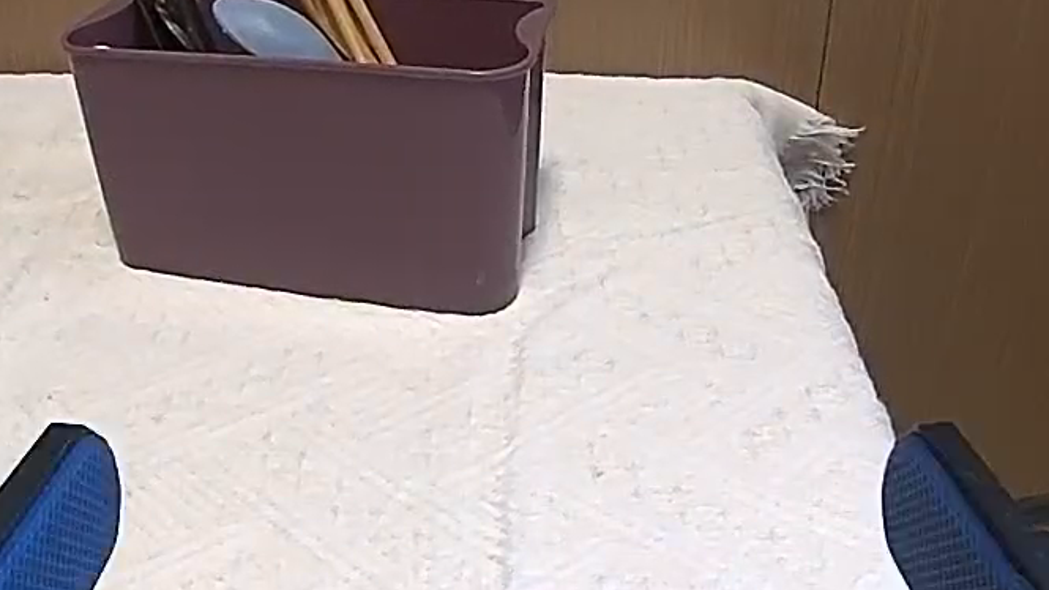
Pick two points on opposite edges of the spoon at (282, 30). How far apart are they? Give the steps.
Actual size ≈ 4.7 cm
Endpoints: (209, 17), (331, 39)
Size in the image = √((331 - 209)² + (39 - 17)²) = 124 px
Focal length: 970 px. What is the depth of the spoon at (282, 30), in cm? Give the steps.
Distance from the camera = focal length × actual size / size in the image = 970 × 4.7 / 124 = 36.8 cm
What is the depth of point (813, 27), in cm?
56.1
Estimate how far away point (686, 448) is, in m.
0.310
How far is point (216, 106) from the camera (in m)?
0.348
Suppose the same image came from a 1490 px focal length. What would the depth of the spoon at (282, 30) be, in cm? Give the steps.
Distance from the camera = focal length × actual size / size in the image = 1490 × 4.7 / 124 = 56.5 cm
